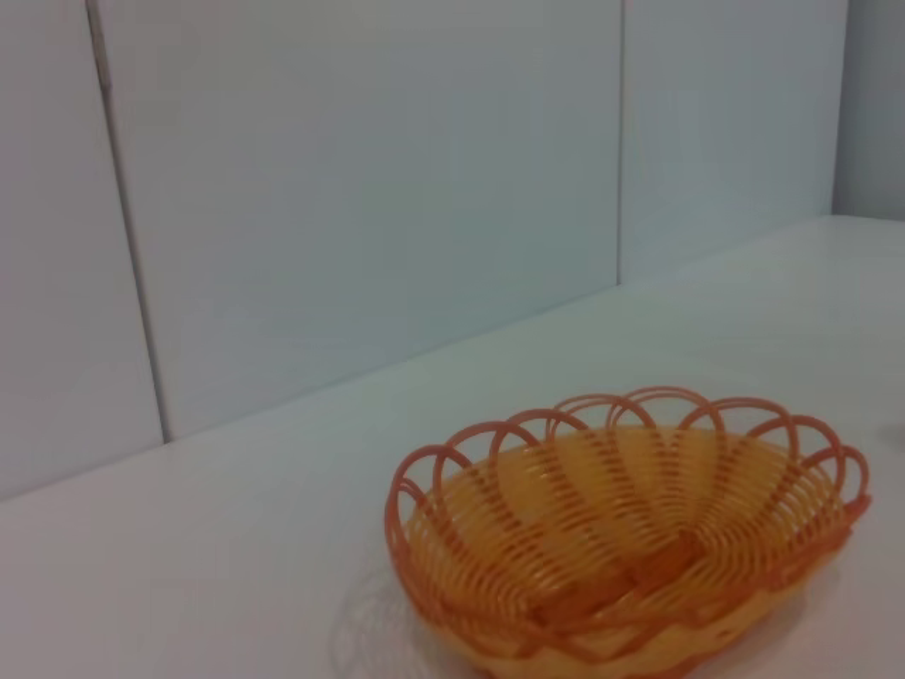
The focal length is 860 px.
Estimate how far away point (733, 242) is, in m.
0.797
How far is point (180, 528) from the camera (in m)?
0.381
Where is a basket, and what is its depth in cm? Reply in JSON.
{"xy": [622, 526], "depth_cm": 33.1}
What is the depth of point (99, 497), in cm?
41.2
